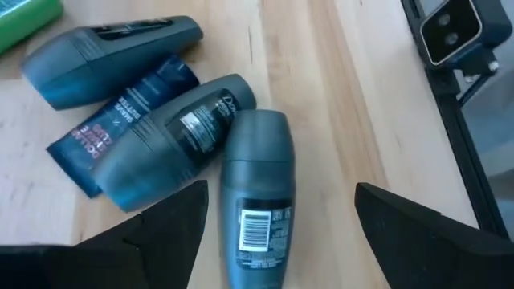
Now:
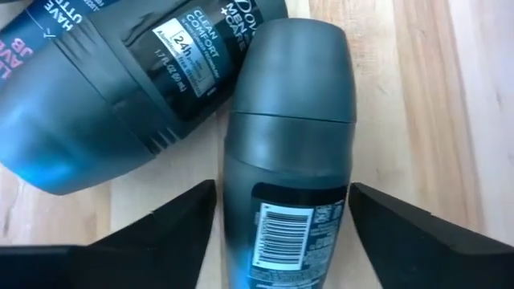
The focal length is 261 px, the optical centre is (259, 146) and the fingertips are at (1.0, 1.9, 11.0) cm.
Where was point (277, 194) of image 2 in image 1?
[250, 203]
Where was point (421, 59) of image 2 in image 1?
[344, 117]
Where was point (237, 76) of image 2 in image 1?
[225, 140]
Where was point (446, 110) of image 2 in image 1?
[364, 147]
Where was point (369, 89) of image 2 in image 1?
[311, 139]
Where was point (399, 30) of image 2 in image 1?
[329, 101]
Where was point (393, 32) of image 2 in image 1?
[325, 102]
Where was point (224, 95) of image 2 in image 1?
[218, 151]
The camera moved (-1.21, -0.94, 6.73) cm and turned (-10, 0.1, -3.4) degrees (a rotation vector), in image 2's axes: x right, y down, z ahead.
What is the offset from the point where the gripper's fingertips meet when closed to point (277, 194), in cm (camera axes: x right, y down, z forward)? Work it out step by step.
Match in image 1: (250, 203)
Lens distortion: small
With the camera's turn undone = (250, 203) rotated by (10, -0.1, 3.4) degrees = (248, 156)
Parallax in y = 156 − 194 = -38 px
Pixels from centre = 156 − 146 = 10 px
Depth = (focal length × move down − pixels from centre × move ahead) ÷ parallax = (261 × (-0.94) − 10 × 6.73) ÷ (-38) = (-245.34 − 67.3) ÷ (-38) = -312.64 ÷ (-38) = 8.2 cm
Right of the camera = (x − centre x) × depth ÷ focal length = (277 − 259) × 8.2 ÷ 261 = 0.6 cm
Down from the camera = (y − centre y) × depth ÷ focal length = (194 − 146) × 8.2 ÷ 261 = 1.5 cm
From the fingertips = (right, down, depth) − fingertips = (0.6, 1.5, 8.2) − (1.0, 1.9, 11.0) = (-0.4, -0.4, -2.8) cm
Would closing now pinch that exact spot? maybe
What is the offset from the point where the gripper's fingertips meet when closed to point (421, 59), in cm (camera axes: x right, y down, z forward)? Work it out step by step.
Match in image 1: (344, 117)
Lens distortion: small
With the camera's turn undone = (344, 117) rotated by (10, -0.1, 3.4) degrees = (349, 75)
Parallax in x = 349 − 421 = -72 px
Pixels from centre = 349 − 259 = 90 px
Depth = (focal length × move right − pixels from centre × move ahead) ÷ parallax = (261 × (-1.21) − 90 × 6.73) ÷ (-72) = (-315.81 − 605.7) ÷ (-72) = -921.51 ÷ (-72) = 12.8 cm
Right of the camera ≈ 8.1 cm
Down from the camera ≈ -4.3 cm
From the fingertips = (right, down, depth) − fingertips = (8.1, -4.3, 12.8) − (1.0, 1.9, 11.0) = (7.1, -6.2, 1.8) cm
Would closing now pinch that exact spot? no
